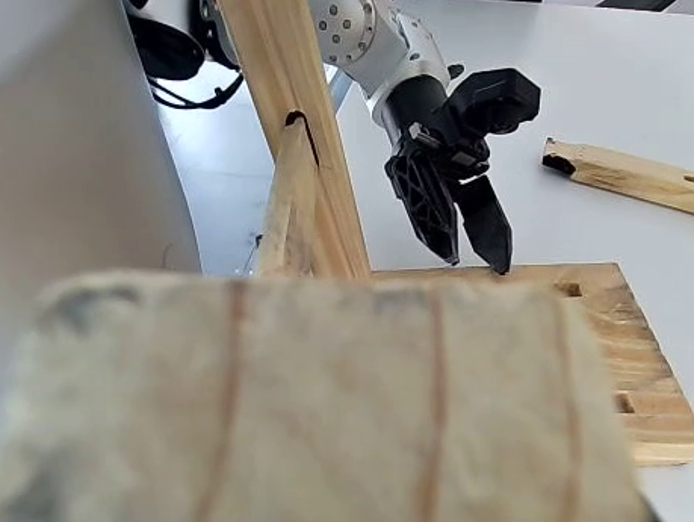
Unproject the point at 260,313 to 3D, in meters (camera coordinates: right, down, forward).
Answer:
(-0.010, 0.006, 0.055)

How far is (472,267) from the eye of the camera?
0.350 m

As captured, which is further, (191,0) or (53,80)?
(191,0)

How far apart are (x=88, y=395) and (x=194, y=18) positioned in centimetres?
32.6

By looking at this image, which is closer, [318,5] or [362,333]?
[362,333]

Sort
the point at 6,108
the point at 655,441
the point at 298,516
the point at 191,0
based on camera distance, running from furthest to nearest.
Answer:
the point at 191,0
the point at 655,441
the point at 6,108
the point at 298,516

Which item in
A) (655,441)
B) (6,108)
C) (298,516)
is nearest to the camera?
(298,516)

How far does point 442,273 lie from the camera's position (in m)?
0.349

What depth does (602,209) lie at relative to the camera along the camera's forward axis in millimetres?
383

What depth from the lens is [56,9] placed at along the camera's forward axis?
15.4 centimetres

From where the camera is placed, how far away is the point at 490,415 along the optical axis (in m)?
0.050

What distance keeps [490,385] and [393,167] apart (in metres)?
0.277

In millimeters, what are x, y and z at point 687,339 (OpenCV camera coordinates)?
(222, 51, 289)

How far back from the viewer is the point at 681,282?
32.3 centimetres

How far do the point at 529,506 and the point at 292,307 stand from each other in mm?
35

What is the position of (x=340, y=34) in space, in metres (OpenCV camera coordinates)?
(-0.004, -0.153, 0.334)

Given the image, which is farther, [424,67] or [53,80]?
[424,67]

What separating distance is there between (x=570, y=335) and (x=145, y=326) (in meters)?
0.053

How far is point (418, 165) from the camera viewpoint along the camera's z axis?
30.4cm

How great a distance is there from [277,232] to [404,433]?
0.105 metres

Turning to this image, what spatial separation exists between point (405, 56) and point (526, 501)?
1.123 ft

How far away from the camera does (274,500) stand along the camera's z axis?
4.6 centimetres

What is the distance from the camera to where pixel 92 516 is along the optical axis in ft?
0.150
